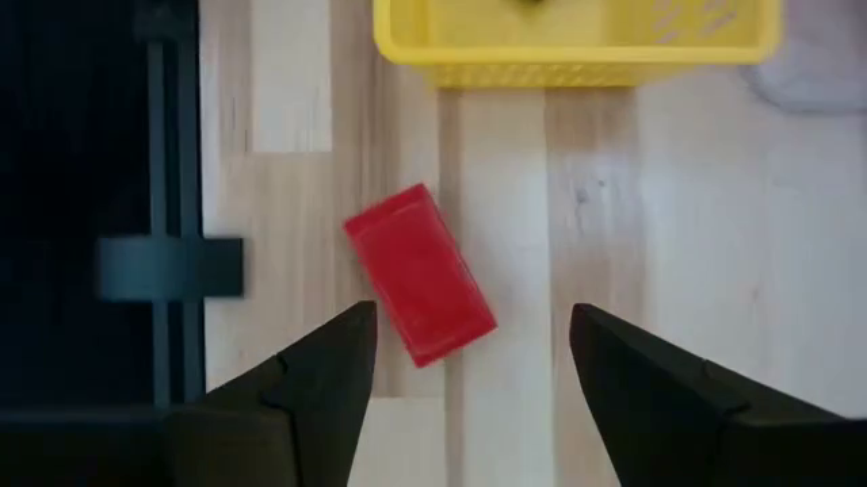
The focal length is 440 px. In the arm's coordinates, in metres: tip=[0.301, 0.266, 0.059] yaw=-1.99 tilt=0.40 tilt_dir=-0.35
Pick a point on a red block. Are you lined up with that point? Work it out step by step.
Red block: at (420, 275)
Where the gripper would land: (466, 302)
Offset right in the picture ≈ -0.017 m
Offset up in the picture ≈ 0.010 m
Picture right, in the arm's axes = (cos(yaw), sin(yaw)) = (cos(-1.99), sin(-1.99)) = (-0.407, -0.913)
Picture up, in the arm's axes = (-sin(yaw), cos(yaw)) = (0.913, -0.407)
Move = offset right × picture right + offset up × picture up = -0.017 × (-0.407, -0.913) + 0.010 × (0.913, -0.407) = (0.016, 0.011) m
Target = tip + move = (0.301, 0.266) + (0.016, 0.011) = (0.317, 0.277) m
Length of the move = √(0.016² + 0.011²) = 0.019 m
Lined up (within 0.02 m)? 0.019 < 0.02, so yes
